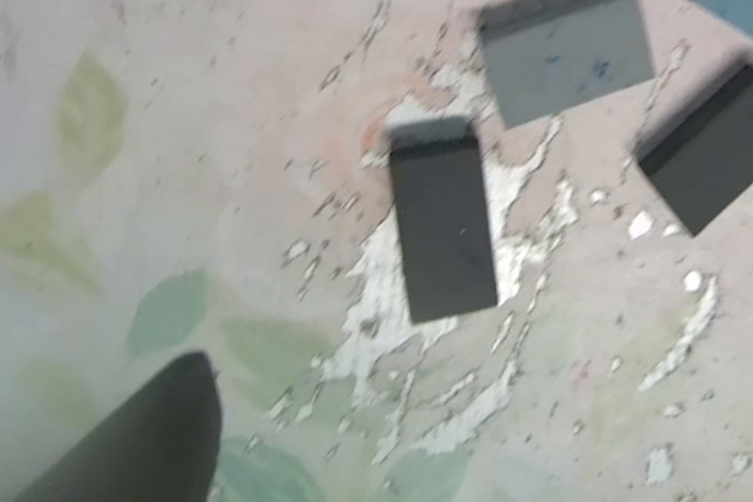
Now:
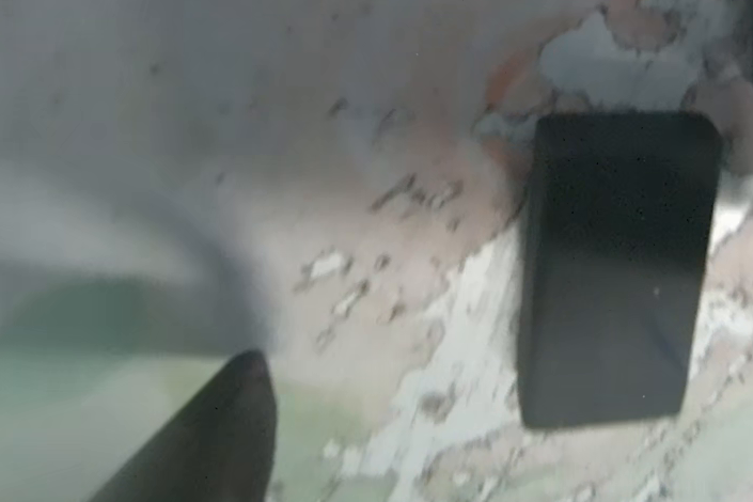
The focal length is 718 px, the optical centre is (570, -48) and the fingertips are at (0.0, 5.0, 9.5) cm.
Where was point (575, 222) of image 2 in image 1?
[406, 200]
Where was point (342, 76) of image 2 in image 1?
[289, 147]
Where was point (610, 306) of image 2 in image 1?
[437, 244]
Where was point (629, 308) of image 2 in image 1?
[449, 243]
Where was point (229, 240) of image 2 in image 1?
[246, 243]
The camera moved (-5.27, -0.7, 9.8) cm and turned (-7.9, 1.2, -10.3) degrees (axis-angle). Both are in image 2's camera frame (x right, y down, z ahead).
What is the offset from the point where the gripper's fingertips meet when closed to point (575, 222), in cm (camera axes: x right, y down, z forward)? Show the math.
Same point in image 1: (406, 200)
Lens distortion: small
Corrected for the turn = (406, 200) rotated by (7.9, -1.2, 10.3) degrees = (364, 62)
Shift in x = 364 - 575 = -211 px
Pixels from centre = 364 - 570 = -206 px
Depth = (focal length * move right - pixels from centre * move ahead) / shift = (718 * (-5.27) - (-206) * 9.8) / (-211) = (-3783.86 - (-2018.8)) / (-211) = -1765.06 / (-211) = 8.4 cm
Right of the camera: about 0.1 cm
Down from the camera: about 2.9 cm
From the fingertips = (right, down, depth) - fingertips = (0.1, 2.9, 8.4) - (0.0, 5.0, 9.5) = (0.1, -2.1, -1.1) cm
Between the fingers? no
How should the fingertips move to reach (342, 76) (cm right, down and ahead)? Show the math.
Same point in image 1: (289, 147)
Lens distortion: small
Corrected for the turn = (289, 147) rotated by (7.9, -1.2, 10.3) degrees = (257, -8)
Shift in x = 257 - 342 = -85 px
Pixels from centre = 257 - 570 = -313 px
Depth = (focal length * move right - pixels from centre * move ahead) / shift = (718 * (-5.27) - (-313) * 9.8) / (-85) = (-3783.86 - (-3067.4)) / (-85) = -716.46 / (-85) = 8.4 cm
Right of the camera: about -2.6 cm
Down from the camera: about 1.3 cm
From the fingertips = (right, down, depth) - fingertips = (-2.6, 1.3, 8.4) - (0.0, 5.0, 9.5) = (-2.6, -3.7, -1.1) cm
Between the fingers? no
